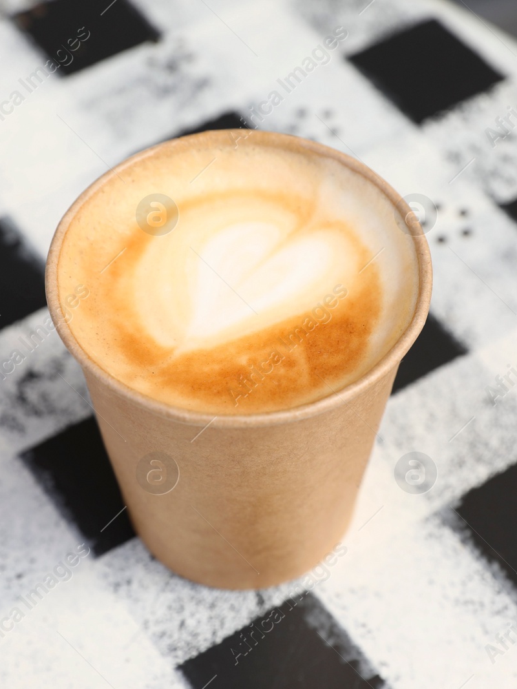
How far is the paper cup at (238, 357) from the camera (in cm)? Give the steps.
Edge pixels: (238, 129), (238, 588)
Physical span ≈ 10.4 cm
Span in pixels = 588 − 129 = 459 px
Focal length ≈ 1990 px
Distance = focal length × physical span / span in pixels = 1990 × 10.4 / 459 = 45.1 cm
